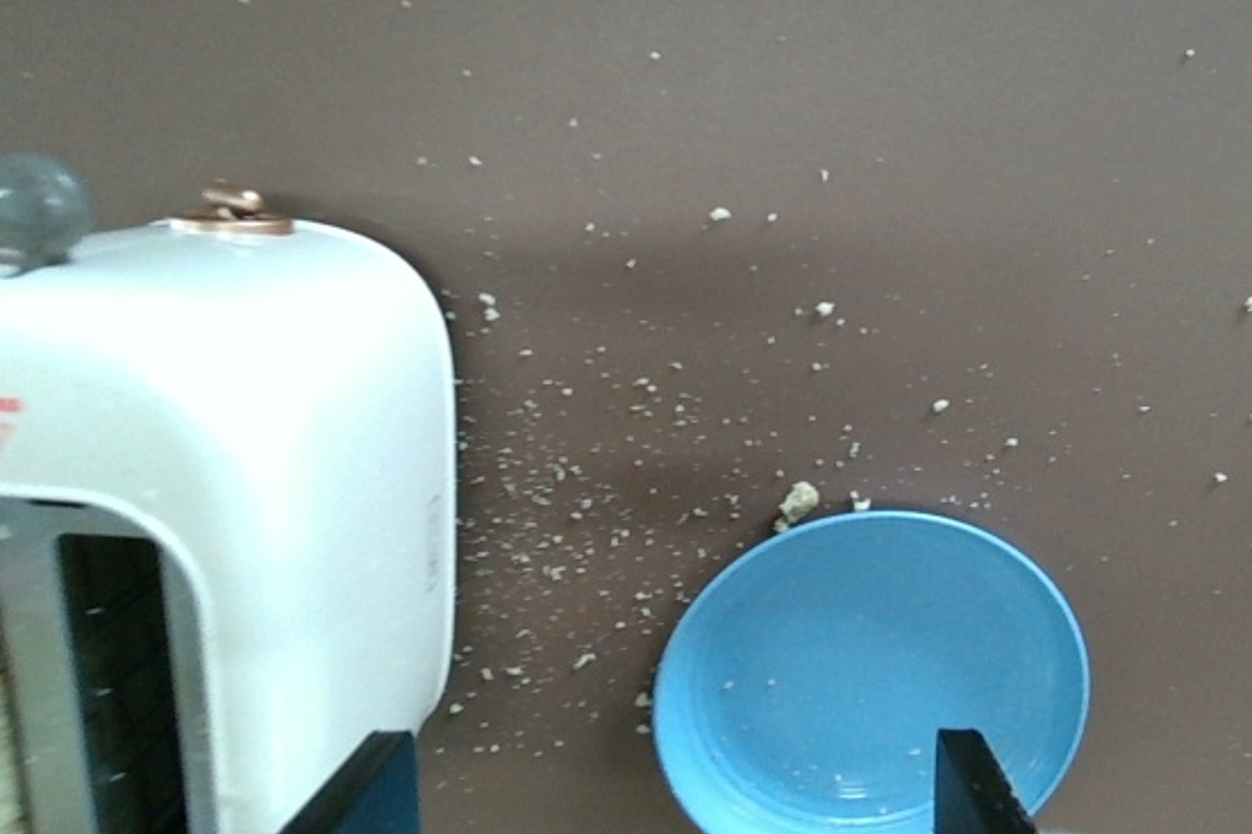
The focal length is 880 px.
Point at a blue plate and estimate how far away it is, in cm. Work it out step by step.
Location: (873, 694)
Opposite edges: (687, 813), (1051, 579)
Span in pixels = √((1051 − 687)² + (813 − 579)²) = 433 px
Actual span ≈ 19.7 cm
Depth = focal length × actual span / span in pixels = 880 × 19.7 / 433 = 40.0 cm
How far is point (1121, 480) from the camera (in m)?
0.397
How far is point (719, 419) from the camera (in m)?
0.379
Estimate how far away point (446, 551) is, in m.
0.359
